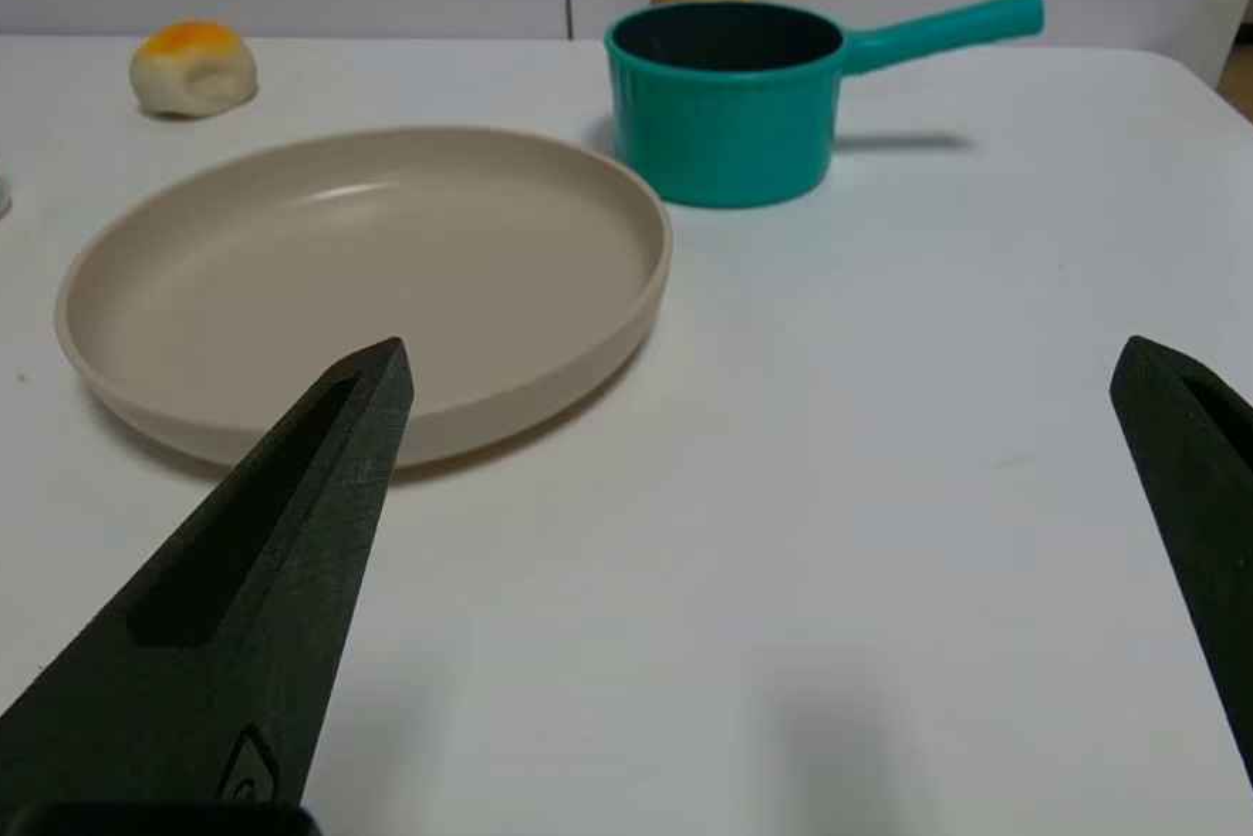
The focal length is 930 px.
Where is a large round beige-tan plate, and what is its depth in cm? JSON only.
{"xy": [188, 417], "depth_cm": 26.1}
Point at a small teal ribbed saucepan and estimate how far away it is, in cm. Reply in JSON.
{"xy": [728, 111], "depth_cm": 39.7}
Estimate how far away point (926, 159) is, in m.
0.476
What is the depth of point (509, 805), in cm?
20.6
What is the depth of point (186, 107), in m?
0.503
